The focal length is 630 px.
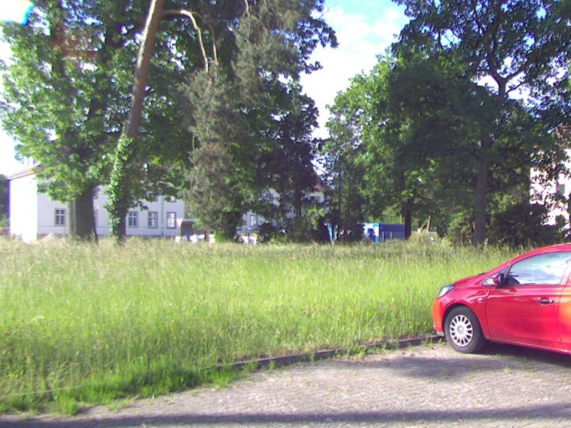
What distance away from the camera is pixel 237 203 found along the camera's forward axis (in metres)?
55.3

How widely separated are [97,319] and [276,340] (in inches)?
80.5

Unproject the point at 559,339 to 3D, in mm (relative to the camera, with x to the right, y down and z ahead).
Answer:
(3112, 1362, 6820)

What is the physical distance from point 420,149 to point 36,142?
687 inches

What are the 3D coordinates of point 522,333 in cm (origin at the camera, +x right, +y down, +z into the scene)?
(283, 137, 723)

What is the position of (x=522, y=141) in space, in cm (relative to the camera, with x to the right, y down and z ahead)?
(1187, -354, 3067)

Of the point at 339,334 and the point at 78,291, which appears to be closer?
the point at 78,291

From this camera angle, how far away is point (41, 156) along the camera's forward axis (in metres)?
29.1

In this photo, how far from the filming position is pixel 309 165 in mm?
54855

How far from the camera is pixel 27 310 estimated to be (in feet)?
22.4

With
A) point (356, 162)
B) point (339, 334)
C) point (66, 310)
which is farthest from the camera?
point (356, 162)

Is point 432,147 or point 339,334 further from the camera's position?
point 432,147

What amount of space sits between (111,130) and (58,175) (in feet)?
13.4

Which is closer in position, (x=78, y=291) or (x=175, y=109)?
(x=78, y=291)

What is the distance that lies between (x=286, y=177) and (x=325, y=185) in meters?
3.64

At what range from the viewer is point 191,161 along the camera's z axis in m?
23.4

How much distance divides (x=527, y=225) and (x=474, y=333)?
3165 centimetres

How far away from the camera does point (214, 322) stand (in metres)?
7.65

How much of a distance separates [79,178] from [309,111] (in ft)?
110

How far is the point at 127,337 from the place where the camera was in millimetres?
7006

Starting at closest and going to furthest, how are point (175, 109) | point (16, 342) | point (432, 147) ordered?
point (16, 342), point (175, 109), point (432, 147)

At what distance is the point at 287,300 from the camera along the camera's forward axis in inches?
347

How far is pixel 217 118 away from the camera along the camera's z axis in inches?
883
